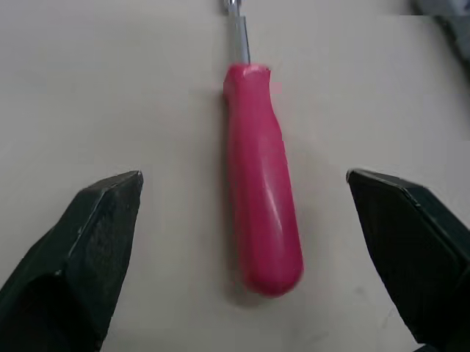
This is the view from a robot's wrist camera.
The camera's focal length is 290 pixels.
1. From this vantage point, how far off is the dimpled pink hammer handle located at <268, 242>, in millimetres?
I'd estimate 92 millimetres.
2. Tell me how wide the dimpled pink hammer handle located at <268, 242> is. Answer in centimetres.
Approximately 2.2 centimetres.
